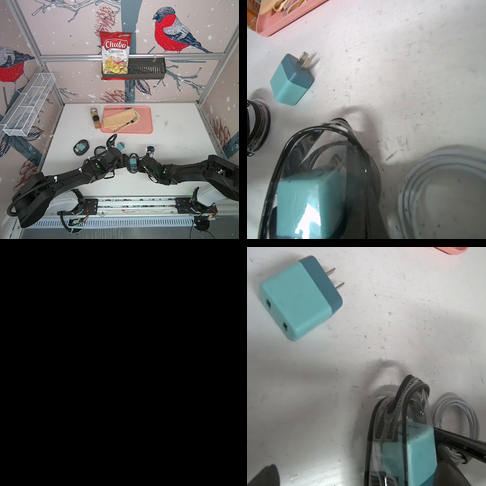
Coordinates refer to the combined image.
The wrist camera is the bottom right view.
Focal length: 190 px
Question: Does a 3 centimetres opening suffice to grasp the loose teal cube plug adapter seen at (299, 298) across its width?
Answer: No.

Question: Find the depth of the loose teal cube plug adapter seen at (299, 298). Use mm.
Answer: 130

